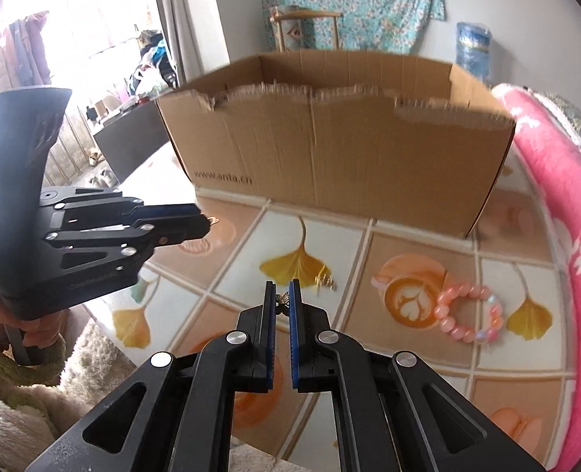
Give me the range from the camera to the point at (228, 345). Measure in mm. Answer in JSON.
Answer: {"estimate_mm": 74}
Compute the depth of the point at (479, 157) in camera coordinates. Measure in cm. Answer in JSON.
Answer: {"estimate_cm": 12}
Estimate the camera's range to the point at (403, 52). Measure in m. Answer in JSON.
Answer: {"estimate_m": 1.23}
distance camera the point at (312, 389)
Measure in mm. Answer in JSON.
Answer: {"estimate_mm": 68}
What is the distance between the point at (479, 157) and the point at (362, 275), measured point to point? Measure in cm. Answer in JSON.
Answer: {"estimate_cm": 12}
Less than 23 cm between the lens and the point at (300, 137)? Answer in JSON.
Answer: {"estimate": true}
